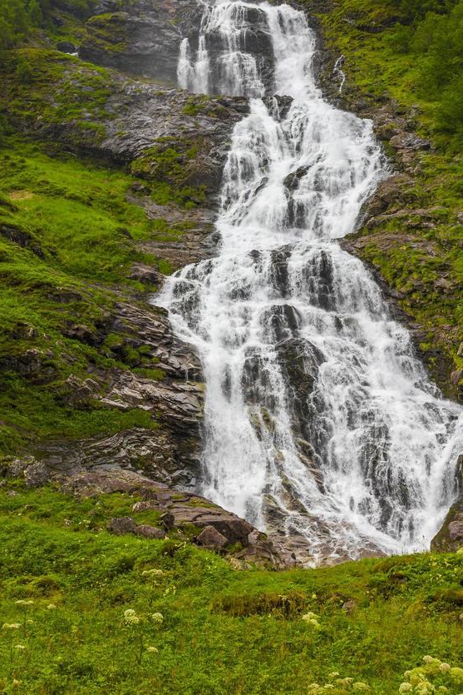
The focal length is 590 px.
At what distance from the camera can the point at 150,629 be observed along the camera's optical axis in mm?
8930

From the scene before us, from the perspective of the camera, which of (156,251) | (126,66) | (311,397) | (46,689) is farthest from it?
(126,66)

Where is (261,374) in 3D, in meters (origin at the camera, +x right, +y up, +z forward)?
(1.35, -1.23, 26.68)

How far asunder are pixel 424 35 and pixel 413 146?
18.0 meters

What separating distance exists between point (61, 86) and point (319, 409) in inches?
1704

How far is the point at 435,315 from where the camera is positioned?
29.1 metres

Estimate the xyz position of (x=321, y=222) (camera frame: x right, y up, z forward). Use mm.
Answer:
(5806, 8078, 37801)

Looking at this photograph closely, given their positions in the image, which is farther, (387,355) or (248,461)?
(387,355)

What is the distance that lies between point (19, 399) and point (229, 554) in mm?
10065

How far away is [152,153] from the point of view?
47.1 meters

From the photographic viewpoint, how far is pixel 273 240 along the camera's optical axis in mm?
37046

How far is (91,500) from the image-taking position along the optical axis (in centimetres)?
1574

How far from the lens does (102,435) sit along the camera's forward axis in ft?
68.5

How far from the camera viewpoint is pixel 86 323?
25.4 meters

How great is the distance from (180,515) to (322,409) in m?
10.6

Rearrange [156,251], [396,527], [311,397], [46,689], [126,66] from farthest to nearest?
1. [126,66]
2. [156,251]
3. [311,397]
4. [396,527]
5. [46,689]

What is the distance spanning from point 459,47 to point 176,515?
146 ft

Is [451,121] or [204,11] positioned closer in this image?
[451,121]

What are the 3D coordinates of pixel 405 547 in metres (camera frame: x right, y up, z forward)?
(5.90, -6.77, 20.30)

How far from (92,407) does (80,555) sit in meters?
10.2

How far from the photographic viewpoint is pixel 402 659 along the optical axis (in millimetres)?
8023

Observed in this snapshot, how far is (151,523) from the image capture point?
14692 millimetres
